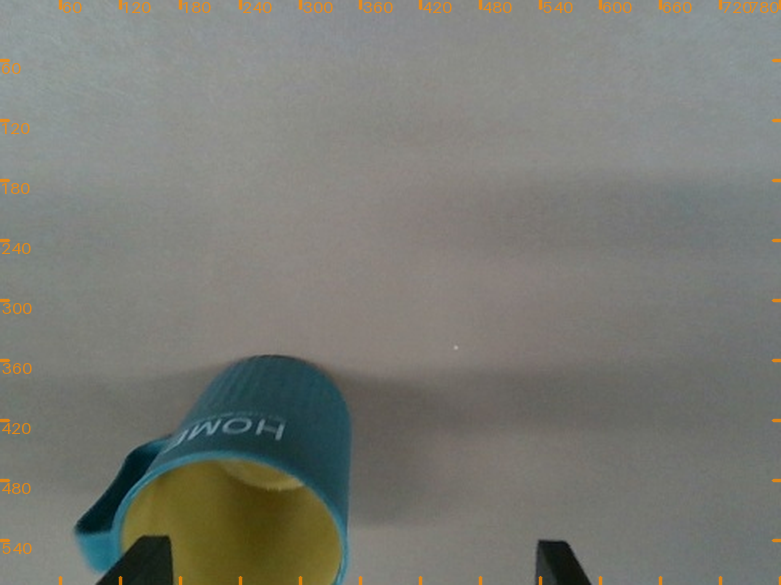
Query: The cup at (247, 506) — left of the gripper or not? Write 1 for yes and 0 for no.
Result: 1
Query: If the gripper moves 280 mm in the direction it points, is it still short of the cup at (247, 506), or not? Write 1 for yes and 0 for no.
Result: 0
